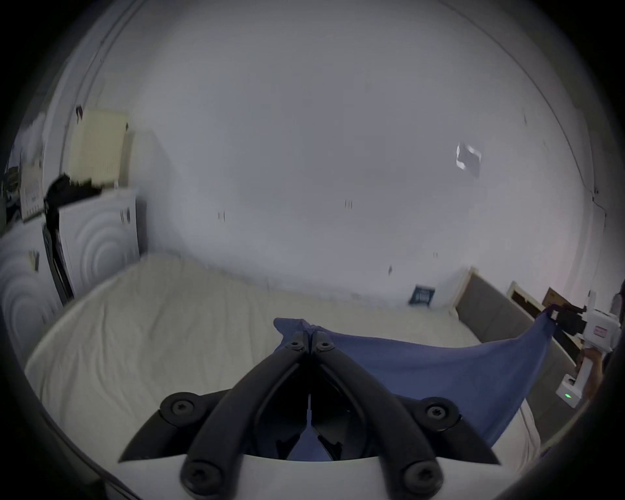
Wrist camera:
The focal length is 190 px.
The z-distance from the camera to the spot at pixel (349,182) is 860 mm.
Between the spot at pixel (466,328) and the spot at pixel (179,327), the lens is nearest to the spot at pixel (179,327).
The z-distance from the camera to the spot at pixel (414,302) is 1075 mm.
